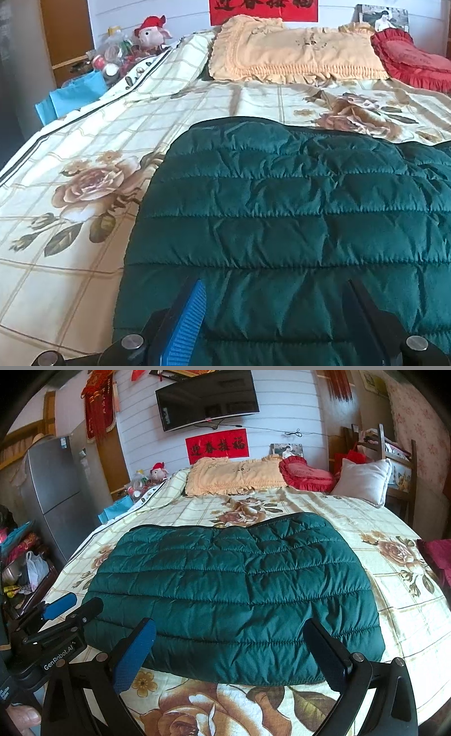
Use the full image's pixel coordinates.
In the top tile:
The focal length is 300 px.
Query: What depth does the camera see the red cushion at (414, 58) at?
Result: Roughly 0.916m from the viewpoint.
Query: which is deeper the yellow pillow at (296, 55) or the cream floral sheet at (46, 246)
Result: I think the yellow pillow.
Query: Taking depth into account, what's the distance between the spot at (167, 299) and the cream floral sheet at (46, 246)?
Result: About 0.283m apart.
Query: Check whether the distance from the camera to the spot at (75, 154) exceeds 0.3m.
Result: Yep.
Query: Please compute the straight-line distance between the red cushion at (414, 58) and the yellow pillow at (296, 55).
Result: About 0.460m apart.
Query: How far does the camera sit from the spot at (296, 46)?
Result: Close to 1.040m.
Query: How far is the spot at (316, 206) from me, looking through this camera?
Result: Roughly 0.198m.
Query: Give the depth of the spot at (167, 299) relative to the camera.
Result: Maybe 0.174m.
